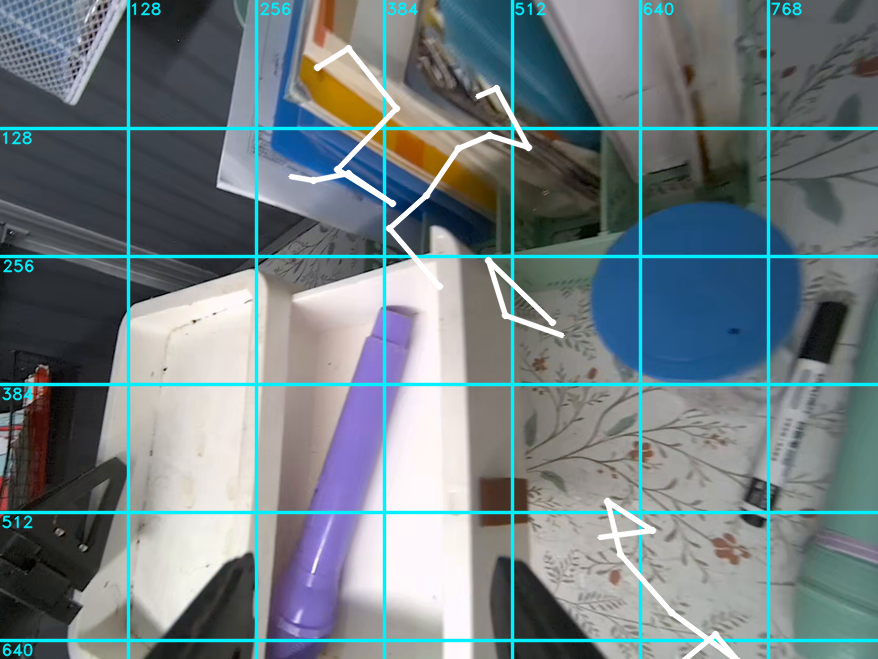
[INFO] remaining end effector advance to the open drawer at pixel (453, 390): 113 millimetres
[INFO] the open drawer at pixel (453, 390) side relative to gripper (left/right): right
